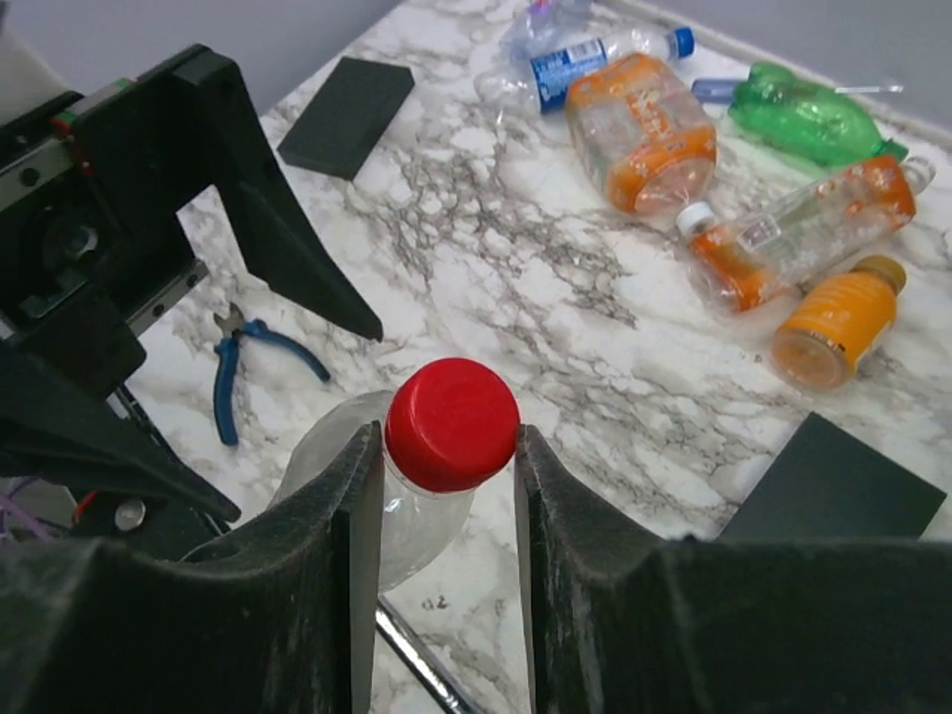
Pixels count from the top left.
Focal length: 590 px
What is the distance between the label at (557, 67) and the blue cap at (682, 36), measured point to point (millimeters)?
About 134 mm, straight-line.
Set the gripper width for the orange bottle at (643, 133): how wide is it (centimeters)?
Roughly 11.5 cm.
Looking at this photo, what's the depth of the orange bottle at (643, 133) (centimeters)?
The orange bottle at (643, 133) sits about 53.3 cm away.
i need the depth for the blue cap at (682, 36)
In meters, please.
It's about 0.601 m away.
